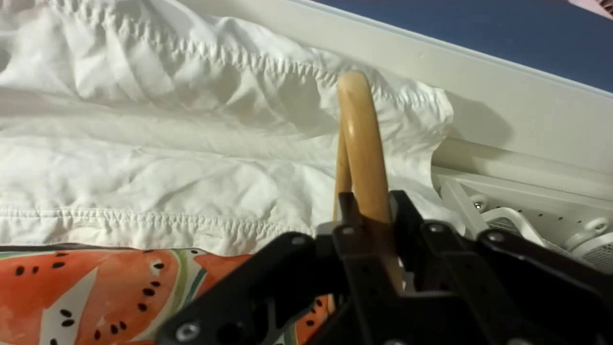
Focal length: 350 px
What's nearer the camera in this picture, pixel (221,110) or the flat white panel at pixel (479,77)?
pixel (221,110)

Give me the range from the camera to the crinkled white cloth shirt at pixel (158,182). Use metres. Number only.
0.261

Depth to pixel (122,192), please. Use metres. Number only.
0.253

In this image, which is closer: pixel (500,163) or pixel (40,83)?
pixel (40,83)

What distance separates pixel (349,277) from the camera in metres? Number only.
0.091

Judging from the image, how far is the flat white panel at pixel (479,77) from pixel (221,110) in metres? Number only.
0.239

